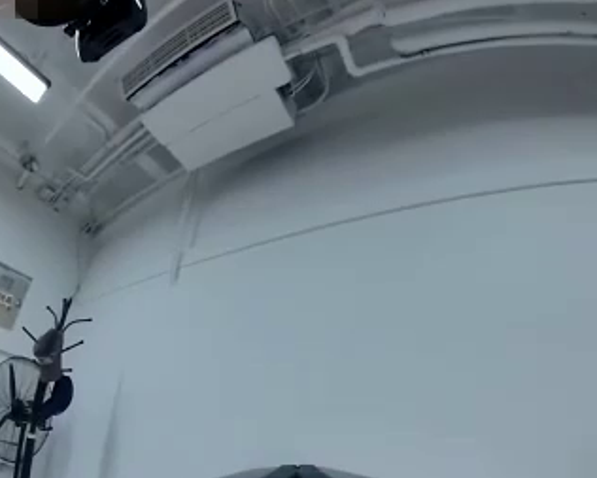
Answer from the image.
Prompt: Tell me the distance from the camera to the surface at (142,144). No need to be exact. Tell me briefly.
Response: I'd say 2.3 m.

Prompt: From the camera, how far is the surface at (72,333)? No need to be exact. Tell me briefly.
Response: Around 2.3 m.

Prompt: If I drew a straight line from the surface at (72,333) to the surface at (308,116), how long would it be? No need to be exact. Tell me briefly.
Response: About 2.8 m apart.

